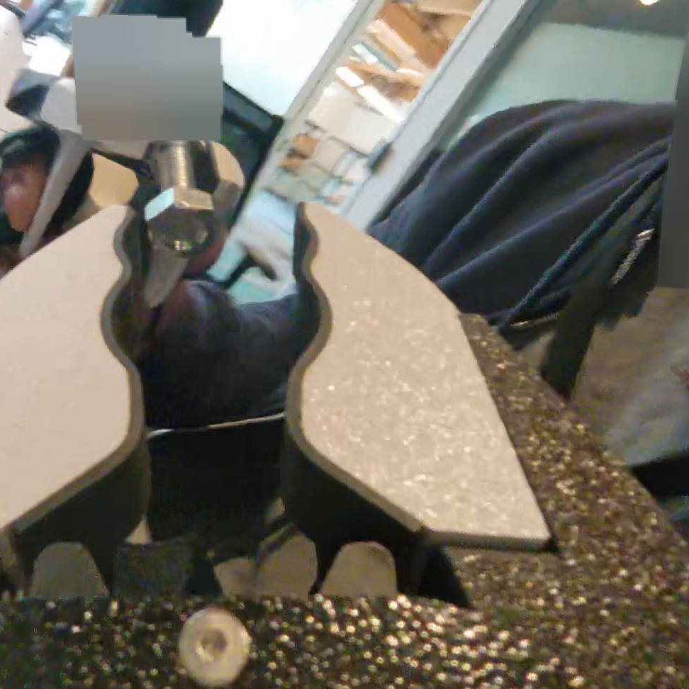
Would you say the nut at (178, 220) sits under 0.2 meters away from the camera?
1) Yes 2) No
1

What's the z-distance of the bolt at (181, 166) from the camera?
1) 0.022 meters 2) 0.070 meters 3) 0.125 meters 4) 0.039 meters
3

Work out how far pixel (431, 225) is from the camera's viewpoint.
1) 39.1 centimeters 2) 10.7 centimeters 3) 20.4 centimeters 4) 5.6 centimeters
1

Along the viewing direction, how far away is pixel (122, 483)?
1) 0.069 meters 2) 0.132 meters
1

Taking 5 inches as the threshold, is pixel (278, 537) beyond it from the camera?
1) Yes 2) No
1

